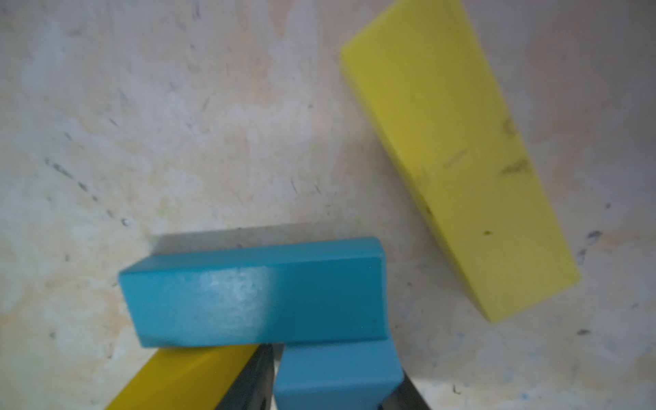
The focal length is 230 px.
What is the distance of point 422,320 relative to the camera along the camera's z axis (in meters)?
0.09

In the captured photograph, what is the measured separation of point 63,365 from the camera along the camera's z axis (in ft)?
0.35

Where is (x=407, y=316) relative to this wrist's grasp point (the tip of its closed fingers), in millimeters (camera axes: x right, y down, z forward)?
(31, -16, -8)

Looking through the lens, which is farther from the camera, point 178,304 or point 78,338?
point 78,338

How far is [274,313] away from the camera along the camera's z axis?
0.233 feet

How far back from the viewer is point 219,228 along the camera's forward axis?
8.4cm

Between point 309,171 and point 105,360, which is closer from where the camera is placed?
point 309,171

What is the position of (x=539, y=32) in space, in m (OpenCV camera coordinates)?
(0.059, -0.047, 0.062)

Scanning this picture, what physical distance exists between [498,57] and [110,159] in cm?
12.7

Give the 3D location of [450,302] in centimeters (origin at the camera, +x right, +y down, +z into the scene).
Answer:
(4.7, 2.9, 8.5)

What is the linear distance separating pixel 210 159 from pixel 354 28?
5.9 cm

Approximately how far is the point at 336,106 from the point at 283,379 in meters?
0.08

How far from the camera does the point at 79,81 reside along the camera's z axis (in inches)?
2.96

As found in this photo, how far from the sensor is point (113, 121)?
77 millimetres

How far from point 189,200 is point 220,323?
0.04m

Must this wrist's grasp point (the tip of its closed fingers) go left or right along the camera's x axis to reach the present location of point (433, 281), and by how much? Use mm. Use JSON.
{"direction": "right", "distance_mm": 39}

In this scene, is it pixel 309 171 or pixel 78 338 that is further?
pixel 78 338

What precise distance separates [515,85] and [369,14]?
1.80 inches

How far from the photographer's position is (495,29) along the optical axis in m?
0.06

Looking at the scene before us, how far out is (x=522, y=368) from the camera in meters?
0.09

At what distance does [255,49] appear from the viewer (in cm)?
6.9

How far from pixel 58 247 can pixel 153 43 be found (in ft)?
0.27

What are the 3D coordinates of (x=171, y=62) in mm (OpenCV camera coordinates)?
(-48, -45, 72)

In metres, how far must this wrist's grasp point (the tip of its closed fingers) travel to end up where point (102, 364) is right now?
0.10
